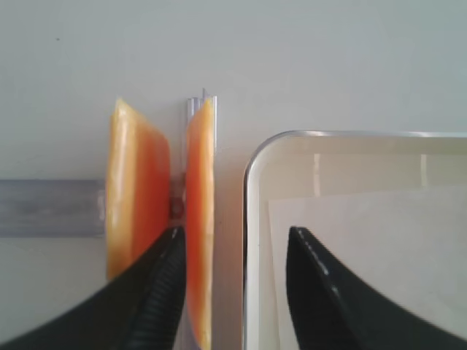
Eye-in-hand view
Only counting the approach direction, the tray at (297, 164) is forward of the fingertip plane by 101 mm.
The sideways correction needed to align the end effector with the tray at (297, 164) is 39 mm right.
